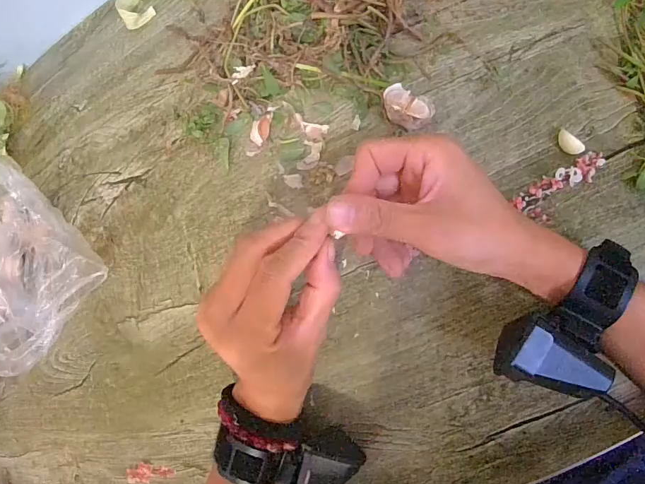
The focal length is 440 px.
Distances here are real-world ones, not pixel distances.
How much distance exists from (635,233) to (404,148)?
0.577 feet

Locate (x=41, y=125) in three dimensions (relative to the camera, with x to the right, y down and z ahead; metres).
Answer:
(-0.347, -0.129, 0.438)

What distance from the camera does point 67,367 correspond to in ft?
1.280

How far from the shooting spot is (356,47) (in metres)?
0.311

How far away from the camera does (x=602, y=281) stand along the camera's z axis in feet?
0.670

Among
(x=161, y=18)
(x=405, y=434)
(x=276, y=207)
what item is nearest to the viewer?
(x=405, y=434)

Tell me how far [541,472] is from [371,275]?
195mm

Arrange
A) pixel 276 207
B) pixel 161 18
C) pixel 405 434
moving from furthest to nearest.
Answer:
pixel 161 18
pixel 276 207
pixel 405 434

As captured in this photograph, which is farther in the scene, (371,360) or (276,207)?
(276,207)

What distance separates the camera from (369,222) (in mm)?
227

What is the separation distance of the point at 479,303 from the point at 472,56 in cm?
18.0

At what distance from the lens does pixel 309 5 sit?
1.032 ft

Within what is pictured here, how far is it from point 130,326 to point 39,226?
0.441ft

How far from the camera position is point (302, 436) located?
0.883ft

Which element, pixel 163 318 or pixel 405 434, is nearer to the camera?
pixel 405 434

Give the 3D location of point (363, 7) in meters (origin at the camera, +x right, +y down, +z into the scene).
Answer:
(0.030, -0.179, 0.300)

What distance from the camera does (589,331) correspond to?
215 mm

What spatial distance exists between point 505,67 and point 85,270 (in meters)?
0.391

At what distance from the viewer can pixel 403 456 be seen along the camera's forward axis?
0.287m

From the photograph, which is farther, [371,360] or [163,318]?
[163,318]

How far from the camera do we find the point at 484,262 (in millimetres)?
227

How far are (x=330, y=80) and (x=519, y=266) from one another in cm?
19.7

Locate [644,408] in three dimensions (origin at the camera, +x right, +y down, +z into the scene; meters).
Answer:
(0.218, 0.126, 0.226)
